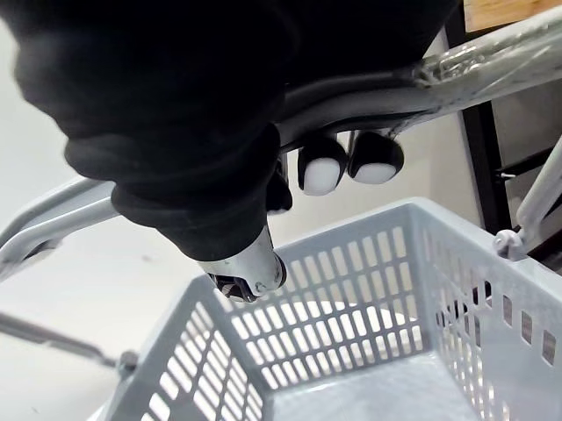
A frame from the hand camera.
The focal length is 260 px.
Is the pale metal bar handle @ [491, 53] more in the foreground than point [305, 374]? yes
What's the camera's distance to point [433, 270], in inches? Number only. 10.7
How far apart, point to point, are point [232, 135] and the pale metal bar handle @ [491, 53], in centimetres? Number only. 10.0
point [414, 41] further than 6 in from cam no
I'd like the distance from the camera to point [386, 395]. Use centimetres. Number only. 32.1
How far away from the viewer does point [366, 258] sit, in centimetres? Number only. 31.6
